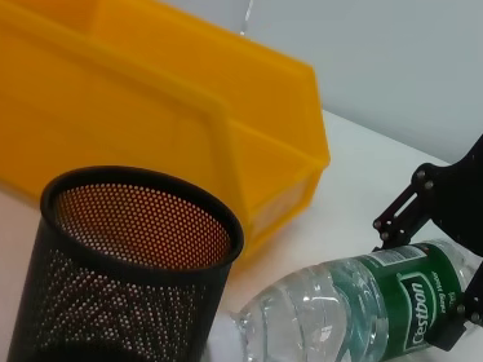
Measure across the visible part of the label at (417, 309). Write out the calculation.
Physical size: about 5.5 cm
Edges: (402, 247), (427, 346)
Size in the image = sqrt((427 - 402)^2 + (346 - 247)^2) = 102 px
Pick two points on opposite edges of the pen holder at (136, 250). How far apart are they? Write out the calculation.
Physical size: about 7.4 cm
Edges: (24, 291), (208, 330)
Size in the image = sqrt((208 - 24)^2 + (330 - 291)^2) = 188 px
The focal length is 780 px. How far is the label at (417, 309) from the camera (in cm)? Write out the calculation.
Depth = focal length * physical size / size in the image = 780 * 5.5 / 102 = 42.1 cm
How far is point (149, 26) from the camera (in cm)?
58.6
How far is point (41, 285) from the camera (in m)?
0.306
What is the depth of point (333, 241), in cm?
58.7
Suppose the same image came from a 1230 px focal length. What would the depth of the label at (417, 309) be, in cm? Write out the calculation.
Depth = focal length * physical size / size in the image = 1230 * 5.5 / 102 = 66.3 cm
